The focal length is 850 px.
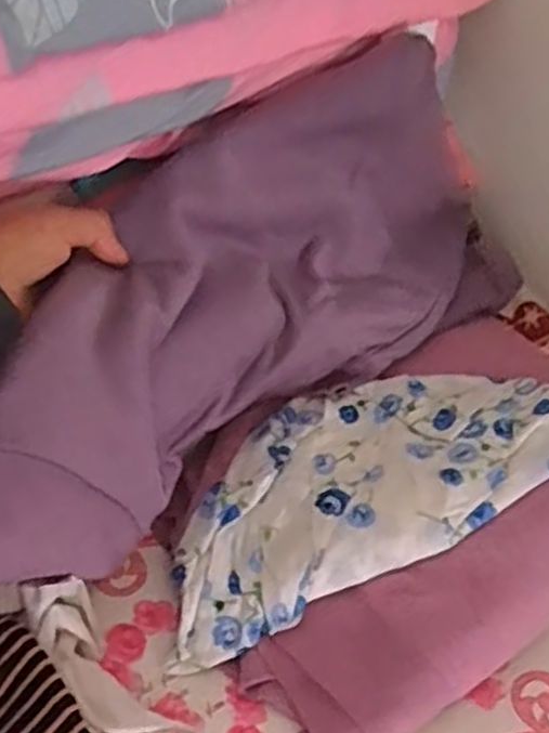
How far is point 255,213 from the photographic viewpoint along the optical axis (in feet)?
1.89

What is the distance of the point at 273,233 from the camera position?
1.930ft

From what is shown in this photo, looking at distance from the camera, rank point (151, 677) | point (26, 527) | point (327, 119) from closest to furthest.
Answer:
point (26, 527)
point (151, 677)
point (327, 119)

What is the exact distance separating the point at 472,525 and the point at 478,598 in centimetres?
4.7

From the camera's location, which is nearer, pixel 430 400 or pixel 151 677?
pixel 151 677

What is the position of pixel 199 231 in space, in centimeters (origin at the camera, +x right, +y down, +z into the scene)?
(-4.9, -8.4, 55.1)

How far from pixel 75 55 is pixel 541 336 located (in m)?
0.42

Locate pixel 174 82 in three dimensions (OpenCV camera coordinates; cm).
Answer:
(-6.0, -16.2, 51.3)

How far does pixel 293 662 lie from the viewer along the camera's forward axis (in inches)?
20.17

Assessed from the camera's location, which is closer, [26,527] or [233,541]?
[26,527]

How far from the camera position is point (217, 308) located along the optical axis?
0.56 m

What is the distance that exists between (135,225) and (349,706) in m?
0.31

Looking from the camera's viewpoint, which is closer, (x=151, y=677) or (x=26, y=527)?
(x=26, y=527)

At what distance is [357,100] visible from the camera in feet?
1.91

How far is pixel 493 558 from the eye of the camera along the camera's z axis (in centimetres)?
53.2

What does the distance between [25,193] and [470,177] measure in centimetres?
35.8

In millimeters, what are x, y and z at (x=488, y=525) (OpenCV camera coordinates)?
(135, 102, 545)

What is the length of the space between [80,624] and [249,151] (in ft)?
1.03

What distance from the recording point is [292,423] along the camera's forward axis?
602 millimetres

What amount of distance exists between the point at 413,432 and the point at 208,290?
172 millimetres

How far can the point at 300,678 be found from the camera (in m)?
0.51

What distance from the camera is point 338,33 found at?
577 millimetres

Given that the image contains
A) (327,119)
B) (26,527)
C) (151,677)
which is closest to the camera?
(26,527)
